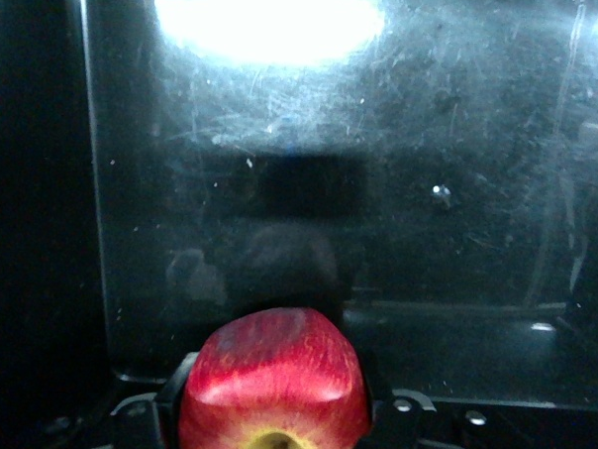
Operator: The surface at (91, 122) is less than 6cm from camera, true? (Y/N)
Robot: N
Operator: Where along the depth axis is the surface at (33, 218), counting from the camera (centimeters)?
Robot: about 13.5cm
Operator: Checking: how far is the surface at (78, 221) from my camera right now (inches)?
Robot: about 6.2in
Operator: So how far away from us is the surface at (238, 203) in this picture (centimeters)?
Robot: about 16.1cm
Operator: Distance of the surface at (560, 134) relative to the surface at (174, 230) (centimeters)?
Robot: about 16.3cm
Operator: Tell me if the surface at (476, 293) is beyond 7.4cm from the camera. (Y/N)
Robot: Y
